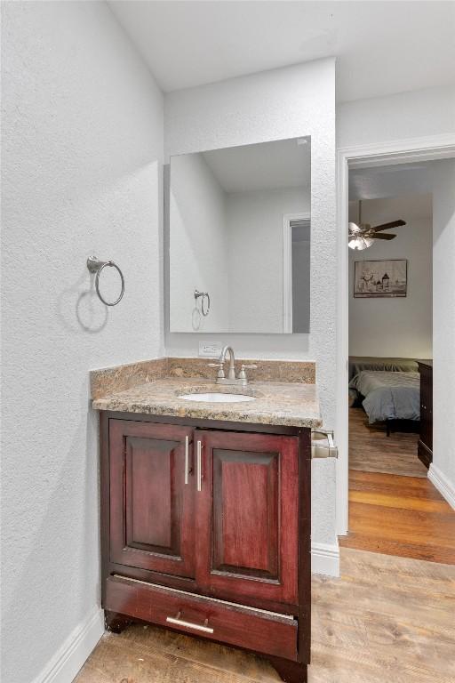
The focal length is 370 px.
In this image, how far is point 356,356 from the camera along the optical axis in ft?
21.1

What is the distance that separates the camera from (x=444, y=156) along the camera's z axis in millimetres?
2088

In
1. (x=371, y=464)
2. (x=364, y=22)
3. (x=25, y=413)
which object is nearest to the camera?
(x=25, y=413)

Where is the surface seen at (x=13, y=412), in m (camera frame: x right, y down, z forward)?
(-0.61, 0.20, 1.06)

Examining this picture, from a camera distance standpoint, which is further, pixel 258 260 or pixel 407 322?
pixel 407 322

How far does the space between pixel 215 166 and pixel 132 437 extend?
143cm

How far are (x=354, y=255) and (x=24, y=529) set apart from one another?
6297 millimetres

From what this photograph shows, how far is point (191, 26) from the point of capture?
1.59m

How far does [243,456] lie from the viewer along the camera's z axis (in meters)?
1.24

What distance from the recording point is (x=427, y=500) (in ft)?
8.38

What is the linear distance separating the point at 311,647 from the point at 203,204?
80.0 inches

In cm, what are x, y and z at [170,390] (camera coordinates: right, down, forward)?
(-25, 22, 164)

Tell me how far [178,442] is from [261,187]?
52.3 inches

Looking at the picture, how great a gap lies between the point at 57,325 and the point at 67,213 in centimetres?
39

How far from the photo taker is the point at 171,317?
79.9 inches

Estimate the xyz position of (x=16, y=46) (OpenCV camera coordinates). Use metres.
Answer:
(-0.60, -0.84, 1.06)

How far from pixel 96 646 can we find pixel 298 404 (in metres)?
1.17

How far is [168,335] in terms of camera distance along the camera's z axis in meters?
2.06

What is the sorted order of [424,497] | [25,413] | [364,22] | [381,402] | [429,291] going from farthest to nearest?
[429,291]
[381,402]
[424,497]
[364,22]
[25,413]

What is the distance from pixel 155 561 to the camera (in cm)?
135

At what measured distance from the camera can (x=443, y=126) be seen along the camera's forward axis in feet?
6.60

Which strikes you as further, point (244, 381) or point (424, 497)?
point (424, 497)

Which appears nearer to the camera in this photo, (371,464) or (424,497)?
(424,497)
